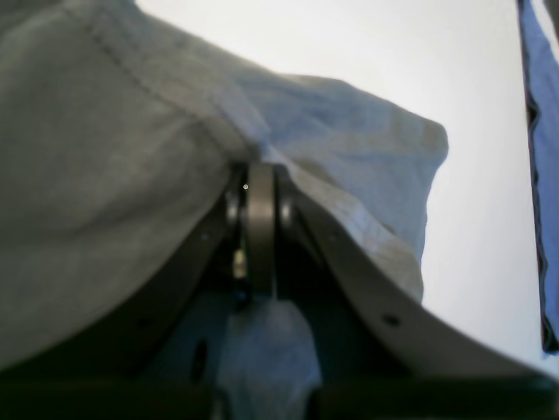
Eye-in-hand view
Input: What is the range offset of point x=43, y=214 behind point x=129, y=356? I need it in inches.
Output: 1.7 inches farther.
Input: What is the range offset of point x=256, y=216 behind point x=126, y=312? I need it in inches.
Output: 1.4 inches farther.
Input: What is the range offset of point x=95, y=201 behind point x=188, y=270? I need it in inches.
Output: 1.1 inches farther.
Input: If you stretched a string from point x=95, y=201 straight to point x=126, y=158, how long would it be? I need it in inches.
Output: 0.7 inches
